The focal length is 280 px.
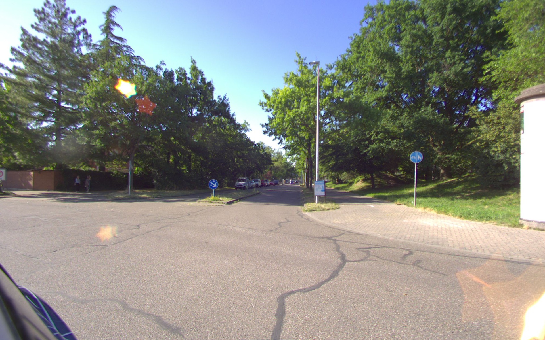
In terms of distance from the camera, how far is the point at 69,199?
69.8 feet

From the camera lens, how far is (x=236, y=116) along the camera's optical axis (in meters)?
37.6

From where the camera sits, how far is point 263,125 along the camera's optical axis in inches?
899

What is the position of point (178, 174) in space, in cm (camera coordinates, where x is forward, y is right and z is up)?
(3033, -955, -58)

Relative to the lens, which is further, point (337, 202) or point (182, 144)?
point (182, 144)

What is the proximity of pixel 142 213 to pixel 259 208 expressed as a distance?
19.5 ft

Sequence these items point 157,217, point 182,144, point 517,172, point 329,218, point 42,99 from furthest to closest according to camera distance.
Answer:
point 182,144, point 42,99, point 517,172, point 329,218, point 157,217

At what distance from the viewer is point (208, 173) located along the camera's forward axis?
143ft

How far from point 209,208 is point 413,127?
16.4 metres

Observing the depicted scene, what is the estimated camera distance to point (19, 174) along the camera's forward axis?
1140 inches

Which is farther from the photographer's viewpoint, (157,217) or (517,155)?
(517,155)

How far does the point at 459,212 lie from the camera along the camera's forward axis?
1114cm

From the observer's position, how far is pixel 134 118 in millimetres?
24502

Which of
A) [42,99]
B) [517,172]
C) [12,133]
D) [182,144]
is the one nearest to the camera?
[517,172]

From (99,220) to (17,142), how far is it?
816 inches

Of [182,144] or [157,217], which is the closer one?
[157,217]

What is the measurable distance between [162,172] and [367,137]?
2164 centimetres

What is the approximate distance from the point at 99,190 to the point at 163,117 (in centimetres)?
1347

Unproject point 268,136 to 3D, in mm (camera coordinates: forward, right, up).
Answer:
(23562, 41, 2666)

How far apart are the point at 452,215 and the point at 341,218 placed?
4384mm

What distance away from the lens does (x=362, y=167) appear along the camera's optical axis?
32.4 metres

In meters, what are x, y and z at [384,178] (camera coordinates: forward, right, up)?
(40.35, 16.56, -1.35)

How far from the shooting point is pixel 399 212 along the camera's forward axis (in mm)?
13099
